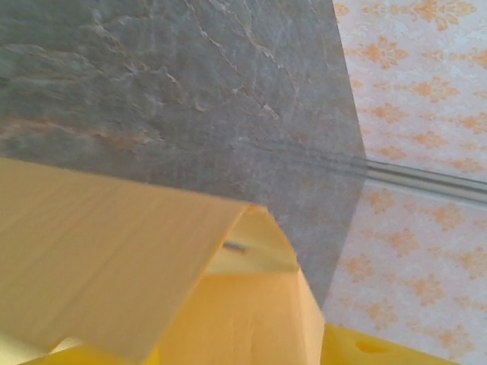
| the box at pixel (239, 324) depth along approach from fingertips | 9 mm |
